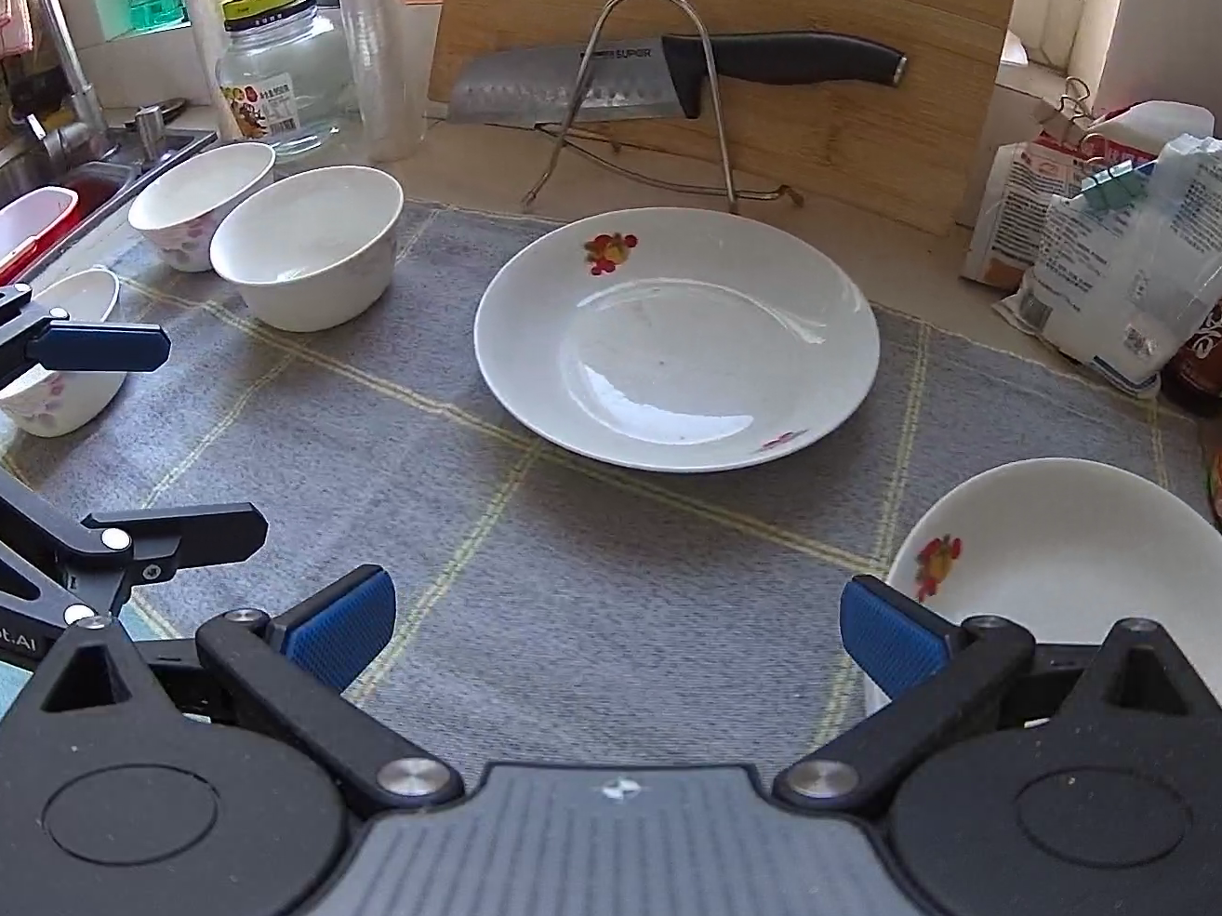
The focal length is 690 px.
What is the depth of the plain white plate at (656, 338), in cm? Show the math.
Physical span: about 18.0 cm
Opposite edges: (474, 340), (879, 340)
Span in the image = 879 - 474 = 405 px
Depth = focal length * physical span / span in the image = 690 * 18.0 / 405 = 30.7 cm
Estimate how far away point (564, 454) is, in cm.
29.2
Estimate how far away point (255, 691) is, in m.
0.070
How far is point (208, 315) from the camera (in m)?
0.361
